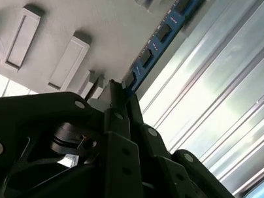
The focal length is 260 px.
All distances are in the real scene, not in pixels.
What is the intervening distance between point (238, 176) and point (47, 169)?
0.301 meters

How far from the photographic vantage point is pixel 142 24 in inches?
9.25

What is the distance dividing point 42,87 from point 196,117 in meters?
0.168

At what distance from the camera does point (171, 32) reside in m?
0.150

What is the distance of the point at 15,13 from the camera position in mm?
220

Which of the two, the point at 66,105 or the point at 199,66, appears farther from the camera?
the point at 199,66

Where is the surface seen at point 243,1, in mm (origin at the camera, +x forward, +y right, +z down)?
(241, 95, -84)

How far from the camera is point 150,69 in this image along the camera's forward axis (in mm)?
156

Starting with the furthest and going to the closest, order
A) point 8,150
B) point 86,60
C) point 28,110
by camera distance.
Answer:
1. point 86,60
2. point 28,110
3. point 8,150

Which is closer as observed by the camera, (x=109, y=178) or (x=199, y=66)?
(x=109, y=178)

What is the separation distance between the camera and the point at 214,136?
30.8 cm

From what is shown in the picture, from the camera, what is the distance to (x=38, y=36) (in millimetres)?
231

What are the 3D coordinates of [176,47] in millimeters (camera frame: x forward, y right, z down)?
(248, 40, -46)

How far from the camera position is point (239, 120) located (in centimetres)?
30.0

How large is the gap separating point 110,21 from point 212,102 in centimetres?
13.9

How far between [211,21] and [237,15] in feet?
0.073

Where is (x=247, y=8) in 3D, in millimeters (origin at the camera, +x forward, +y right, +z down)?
(245, 100, -79)

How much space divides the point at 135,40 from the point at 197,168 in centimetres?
15.0

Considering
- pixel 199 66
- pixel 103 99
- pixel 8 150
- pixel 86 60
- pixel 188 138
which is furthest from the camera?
pixel 188 138

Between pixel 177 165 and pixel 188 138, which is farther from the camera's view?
pixel 188 138

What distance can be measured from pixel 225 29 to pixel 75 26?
136 mm

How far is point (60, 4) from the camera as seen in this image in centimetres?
22.1

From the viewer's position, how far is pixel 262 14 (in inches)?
9.78
